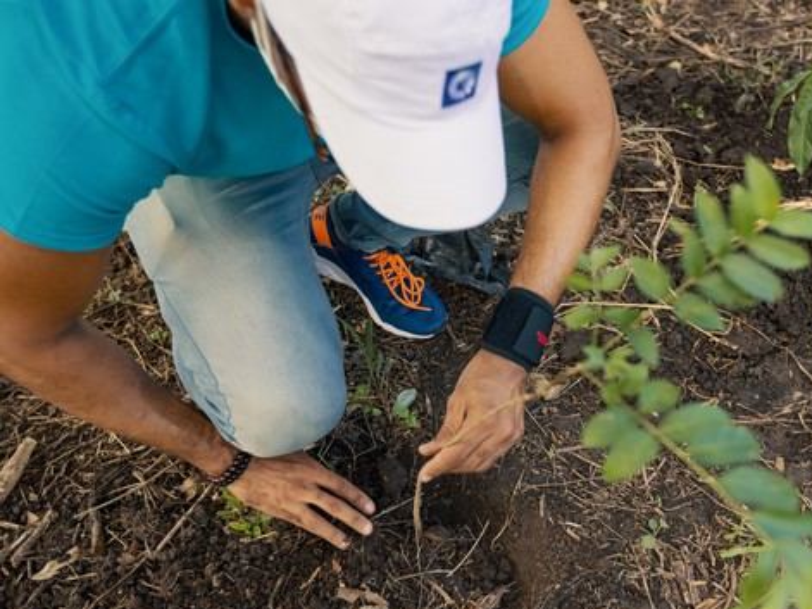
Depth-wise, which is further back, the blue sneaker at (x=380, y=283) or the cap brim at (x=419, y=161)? The blue sneaker
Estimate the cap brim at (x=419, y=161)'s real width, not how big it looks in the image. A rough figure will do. 0.17 metres
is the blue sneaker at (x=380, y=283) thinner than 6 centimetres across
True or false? False
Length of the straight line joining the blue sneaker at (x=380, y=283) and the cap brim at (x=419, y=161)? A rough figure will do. 0.73 metres
